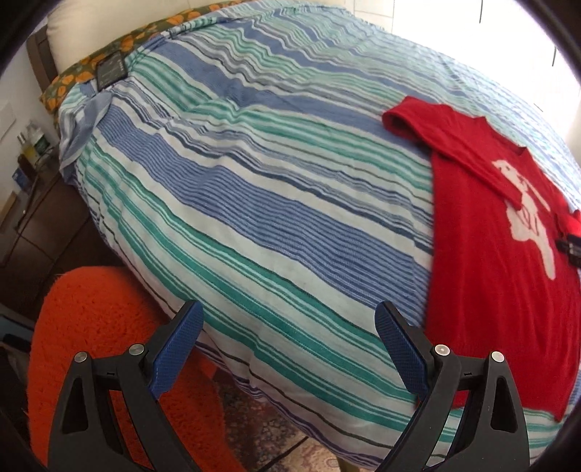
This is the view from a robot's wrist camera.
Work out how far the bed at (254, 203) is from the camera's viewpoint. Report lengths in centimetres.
Depth: 17.4 centimetres.
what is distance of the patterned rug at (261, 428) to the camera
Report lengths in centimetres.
Close to 41.3 centimetres.
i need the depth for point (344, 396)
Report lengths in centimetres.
Estimated at 9.8 centimetres.
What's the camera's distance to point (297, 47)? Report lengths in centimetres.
It's 40.2 centimetres away.
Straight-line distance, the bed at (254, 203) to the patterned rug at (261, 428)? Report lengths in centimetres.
Roughly 55.1 centimetres in a straight line.
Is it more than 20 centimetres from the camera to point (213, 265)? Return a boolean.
False
